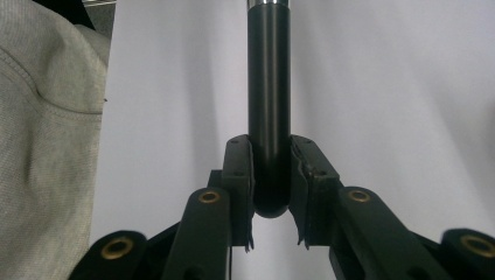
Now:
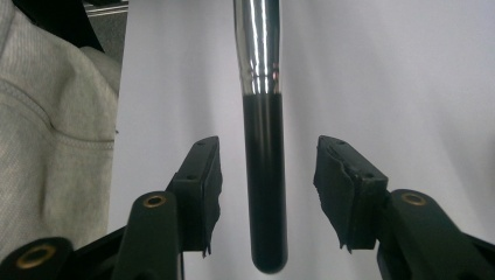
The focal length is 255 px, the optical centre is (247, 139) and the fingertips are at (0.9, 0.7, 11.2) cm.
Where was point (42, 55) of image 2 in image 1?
[27, 19]
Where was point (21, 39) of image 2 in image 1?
[5, 0]
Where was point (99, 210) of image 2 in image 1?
[88, 181]
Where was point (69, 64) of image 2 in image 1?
[57, 33]
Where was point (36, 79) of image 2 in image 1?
[21, 42]
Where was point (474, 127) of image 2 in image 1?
[472, 95]
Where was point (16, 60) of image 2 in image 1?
[0, 20]
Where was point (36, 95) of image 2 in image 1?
[21, 57]
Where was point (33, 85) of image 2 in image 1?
[17, 47]
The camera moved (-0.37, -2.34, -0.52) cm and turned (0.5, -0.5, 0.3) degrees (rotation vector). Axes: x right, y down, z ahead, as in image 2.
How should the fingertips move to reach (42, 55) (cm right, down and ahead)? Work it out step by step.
In image 1: (27, 19)
Lens distortion: small
Corrected for the turn = (27, 19) rotated by (-0.5, 0.5, -0.3) degrees = (31, 24)
Shift in y = 24 - 55 = -31 px
Pixels from centre = 24 - 139 = -115 px
Depth = (focal length * move down - pixels from centre * move ahead) / shift = (255 * (-2.34) - (-115) * (-0.52)) / (-31) = (-596.7 - 59.8) / (-31) = -656.5 / (-31) = 21.2 cm
Right of the camera: about -17.2 cm
Down from the camera: about -7.1 cm
From the fingertips = (right, down, depth) - fingertips = (-17.2, -7.1, 21.2) - (0.9, 0.7, 11.2) = (-18.1, -7.8, 10.0) cm
Would closing now pinch that exact spot? no
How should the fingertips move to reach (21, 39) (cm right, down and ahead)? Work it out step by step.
In image 1: (5, 0)
Lens distortion: small
Corrected for the turn = (5, 0) rotated by (-0.5, 0.5, -0.3) degrees = (10, 5)
Shift in y = 5 - 39 = -34 px
Pixels from centre = 5 - 139 = -134 px
Depth = (focal length * move down - pixels from centre * move ahead) / shift = (255 * (-2.34) - (-134) * (-0.52)) / (-34) = (-596.7 - 69.68) / (-34) = -666.38 / (-34) = 19.6 cm
Right of the camera: about -17.5 cm
Down from the camera: about -7.8 cm
From the fingertips = (right, down, depth) - fingertips = (-17.5, -7.8, 19.6) - (0.9, 0.7, 11.2) = (-18.4, -8.5, 8.4) cm
Would closing now pinch that exact spot? no
